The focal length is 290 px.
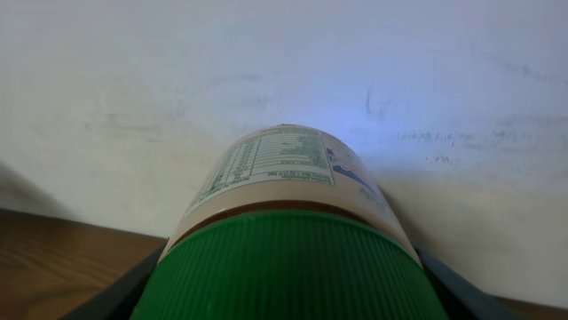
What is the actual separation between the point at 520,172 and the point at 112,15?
26.5 cm

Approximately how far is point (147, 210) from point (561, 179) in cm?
33.7

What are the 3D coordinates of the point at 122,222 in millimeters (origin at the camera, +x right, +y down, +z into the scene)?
(-191, 76, 343)

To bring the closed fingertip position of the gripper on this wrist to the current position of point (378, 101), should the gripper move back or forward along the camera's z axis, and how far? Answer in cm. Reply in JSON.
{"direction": "forward", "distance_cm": 6.9}

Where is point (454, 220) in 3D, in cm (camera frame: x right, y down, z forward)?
(11.8, 4.2, 19.4)

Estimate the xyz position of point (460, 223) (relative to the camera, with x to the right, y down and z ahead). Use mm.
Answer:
(122, 44, 195)

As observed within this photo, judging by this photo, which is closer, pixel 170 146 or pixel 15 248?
pixel 170 146

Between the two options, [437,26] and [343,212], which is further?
[437,26]

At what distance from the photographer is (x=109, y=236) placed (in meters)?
0.348

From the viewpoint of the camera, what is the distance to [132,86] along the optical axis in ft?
0.700

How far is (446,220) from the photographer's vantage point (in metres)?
0.197

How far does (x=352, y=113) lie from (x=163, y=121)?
143mm

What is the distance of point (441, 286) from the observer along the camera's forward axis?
6.2cm

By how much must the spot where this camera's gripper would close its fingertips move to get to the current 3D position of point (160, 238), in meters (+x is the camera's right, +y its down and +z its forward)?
(-0.140, 0.058, 0.238)

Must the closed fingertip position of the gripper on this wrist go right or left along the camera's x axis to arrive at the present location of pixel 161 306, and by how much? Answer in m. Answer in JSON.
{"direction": "left", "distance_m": 0.022}

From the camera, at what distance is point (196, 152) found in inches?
9.15

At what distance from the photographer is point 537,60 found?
129mm

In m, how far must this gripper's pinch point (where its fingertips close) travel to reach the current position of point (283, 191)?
0.038

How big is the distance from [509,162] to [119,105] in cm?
27.0

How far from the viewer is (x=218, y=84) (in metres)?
0.189

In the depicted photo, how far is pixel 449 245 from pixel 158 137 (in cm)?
24.0

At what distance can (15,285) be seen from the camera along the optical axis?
30.6cm

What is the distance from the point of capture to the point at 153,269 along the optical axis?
7.0 cm

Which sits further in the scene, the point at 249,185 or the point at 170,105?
the point at 170,105

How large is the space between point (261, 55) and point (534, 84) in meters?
0.138

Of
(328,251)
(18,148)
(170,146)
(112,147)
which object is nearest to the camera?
(328,251)

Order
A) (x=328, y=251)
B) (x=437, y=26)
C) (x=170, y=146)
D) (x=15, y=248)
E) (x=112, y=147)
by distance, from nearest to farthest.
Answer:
1. (x=328, y=251)
2. (x=437, y=26)
3. (x=170, y=146)
4. (x=112, y=147)
5. (x=15, y=248)
